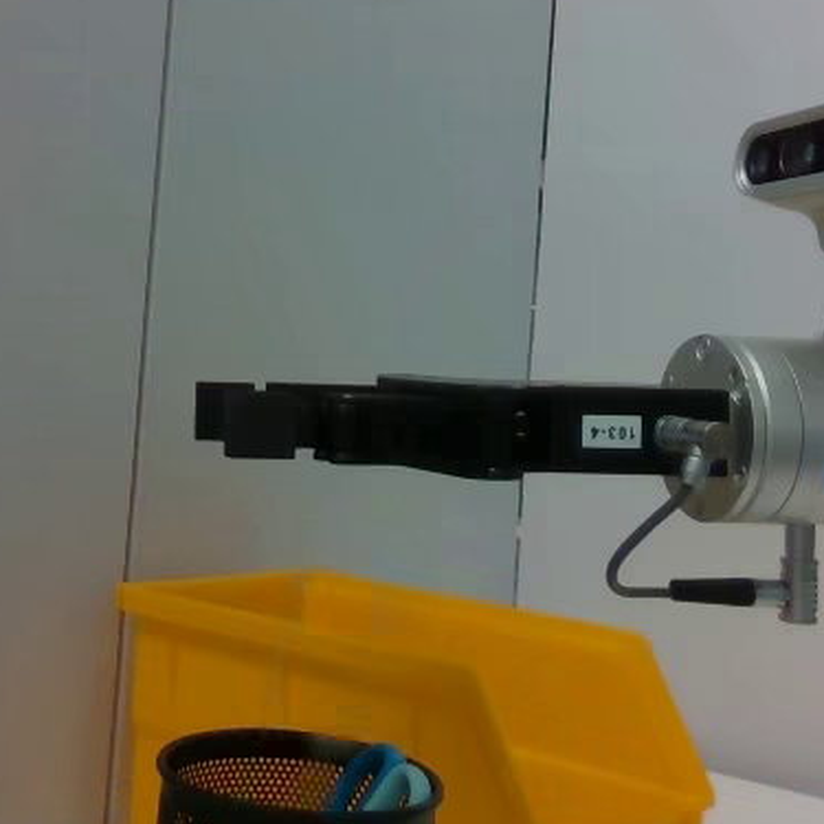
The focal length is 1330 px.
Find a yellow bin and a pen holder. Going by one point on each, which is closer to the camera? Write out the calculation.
Yellow bin: pixel (546, 719), depth ≈ 60.1 cm
Pen holder: pixel (262, 807), depth ≈ 35.6 cm
Comparison: 35.6 < 60.1
Closer to the camera: pen holder
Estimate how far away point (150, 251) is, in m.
0.639
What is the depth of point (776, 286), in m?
0.860
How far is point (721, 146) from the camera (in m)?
0.886
